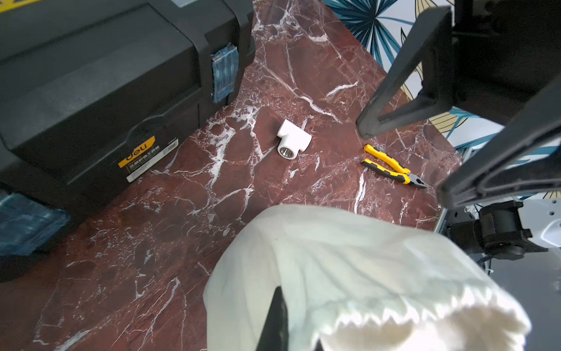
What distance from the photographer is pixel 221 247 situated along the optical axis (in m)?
0.327

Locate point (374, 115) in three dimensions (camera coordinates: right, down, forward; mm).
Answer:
(62, -37, 136)

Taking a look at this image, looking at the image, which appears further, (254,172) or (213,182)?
(254,172)

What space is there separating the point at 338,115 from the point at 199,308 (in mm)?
443

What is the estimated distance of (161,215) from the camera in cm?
31.7

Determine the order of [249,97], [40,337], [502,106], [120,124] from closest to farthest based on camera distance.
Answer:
[502,106], [120,124], [40,337], [249,97]

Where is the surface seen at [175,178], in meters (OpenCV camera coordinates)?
(-0.165, 0.004, 0.340)

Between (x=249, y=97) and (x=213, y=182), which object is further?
(x=249, y=97)

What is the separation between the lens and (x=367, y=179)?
1.515ft

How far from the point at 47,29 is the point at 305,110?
384 mm

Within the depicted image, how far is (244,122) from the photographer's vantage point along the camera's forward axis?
412 millimetres

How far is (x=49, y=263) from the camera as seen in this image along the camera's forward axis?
10.40 inches

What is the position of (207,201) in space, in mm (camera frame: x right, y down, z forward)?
(-117, 39, 343)

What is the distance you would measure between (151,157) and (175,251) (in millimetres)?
128

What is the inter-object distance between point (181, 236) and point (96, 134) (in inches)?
6.58

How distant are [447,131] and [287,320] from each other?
0.805 meters

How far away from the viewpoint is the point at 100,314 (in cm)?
26.3

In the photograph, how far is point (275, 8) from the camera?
0.556 m

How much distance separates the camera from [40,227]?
202mm

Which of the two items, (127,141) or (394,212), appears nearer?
(127,141)

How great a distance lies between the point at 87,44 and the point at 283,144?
10.57 inches

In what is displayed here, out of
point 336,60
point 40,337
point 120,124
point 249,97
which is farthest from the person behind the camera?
point 336,60

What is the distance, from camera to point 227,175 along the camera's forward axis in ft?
1.203
